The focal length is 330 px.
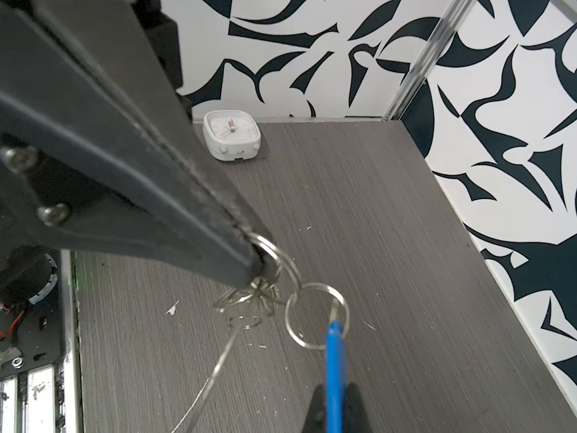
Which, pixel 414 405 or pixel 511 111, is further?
pixel 511 111

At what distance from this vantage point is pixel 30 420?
37.4 cm

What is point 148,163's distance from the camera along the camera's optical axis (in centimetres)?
8.0

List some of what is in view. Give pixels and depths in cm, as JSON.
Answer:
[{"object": "blue tag", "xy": [334, 352], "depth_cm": 8.6}]

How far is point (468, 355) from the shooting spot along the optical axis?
0.529m

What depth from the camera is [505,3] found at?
0.580 metres

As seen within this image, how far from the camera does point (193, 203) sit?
0.268ft

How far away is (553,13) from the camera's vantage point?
0.506 meters

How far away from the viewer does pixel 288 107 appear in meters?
0.777

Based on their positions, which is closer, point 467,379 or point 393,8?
point 467,379

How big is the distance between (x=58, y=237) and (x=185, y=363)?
0.364 meters

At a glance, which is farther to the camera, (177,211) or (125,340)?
(125,340)

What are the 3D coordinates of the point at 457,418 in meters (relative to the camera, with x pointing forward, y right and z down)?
(0.469, 0.262, 0.293)

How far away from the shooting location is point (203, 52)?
0.616 metres

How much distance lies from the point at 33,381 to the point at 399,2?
79.4 centimetres

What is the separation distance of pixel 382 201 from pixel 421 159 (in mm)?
211

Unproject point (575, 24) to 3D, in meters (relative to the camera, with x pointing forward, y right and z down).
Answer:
(0.478, 0.482, -0.303)

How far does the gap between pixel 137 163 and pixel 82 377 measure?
41.5 cm
